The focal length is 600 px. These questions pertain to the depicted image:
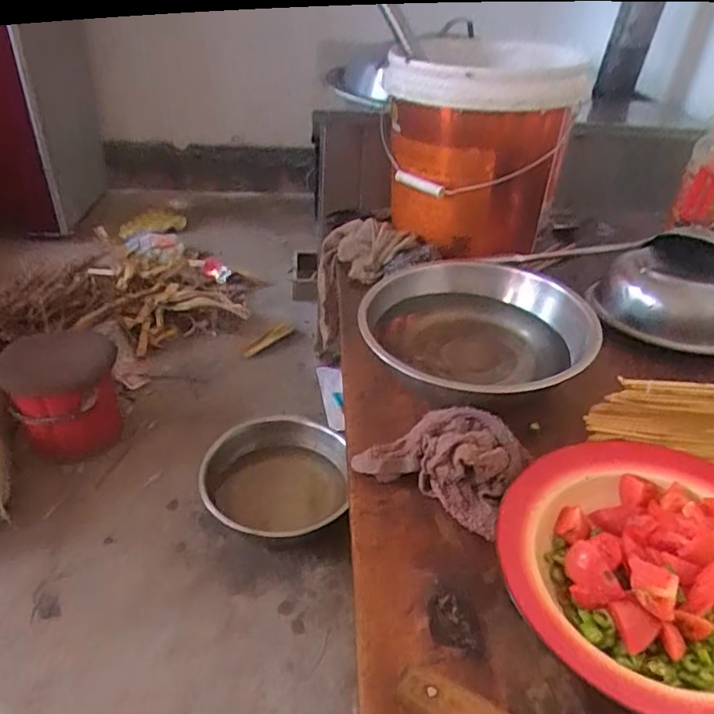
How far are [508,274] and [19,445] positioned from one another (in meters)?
1.014

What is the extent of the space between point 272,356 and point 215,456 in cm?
36.1

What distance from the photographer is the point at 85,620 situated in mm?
1009

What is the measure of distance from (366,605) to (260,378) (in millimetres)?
1001

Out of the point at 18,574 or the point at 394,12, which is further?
the point at 18,574

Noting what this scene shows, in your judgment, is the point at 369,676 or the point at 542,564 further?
the point at 542,564

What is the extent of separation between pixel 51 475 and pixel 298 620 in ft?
1.827

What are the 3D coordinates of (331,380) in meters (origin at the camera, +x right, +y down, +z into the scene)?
(-0.059, 0.053, 1.380)

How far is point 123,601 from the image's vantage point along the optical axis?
1.028 metres

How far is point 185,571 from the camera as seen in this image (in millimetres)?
1062

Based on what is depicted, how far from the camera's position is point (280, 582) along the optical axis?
1047mm

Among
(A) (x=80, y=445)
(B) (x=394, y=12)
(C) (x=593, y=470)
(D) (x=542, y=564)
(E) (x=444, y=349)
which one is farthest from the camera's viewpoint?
(A) (x=80, y=445)

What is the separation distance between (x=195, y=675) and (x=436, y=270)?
2.525 feet

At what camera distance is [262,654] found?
0.972 meters

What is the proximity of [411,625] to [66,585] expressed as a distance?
85.5 cm

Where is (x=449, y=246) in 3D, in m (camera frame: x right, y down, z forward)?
(0.114, -0.136, 0.730)

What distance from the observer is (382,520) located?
47.9 cm

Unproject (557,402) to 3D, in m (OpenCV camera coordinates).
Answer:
(0.206, 0.046, 0.614)

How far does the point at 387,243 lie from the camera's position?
72.3 cm

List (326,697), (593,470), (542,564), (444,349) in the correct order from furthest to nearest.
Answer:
(326,697), (444,349), (593,470), (542,564)

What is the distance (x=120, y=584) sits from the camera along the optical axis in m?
1.045

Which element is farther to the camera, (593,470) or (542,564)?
(593,470)

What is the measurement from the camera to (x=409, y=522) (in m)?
0.479
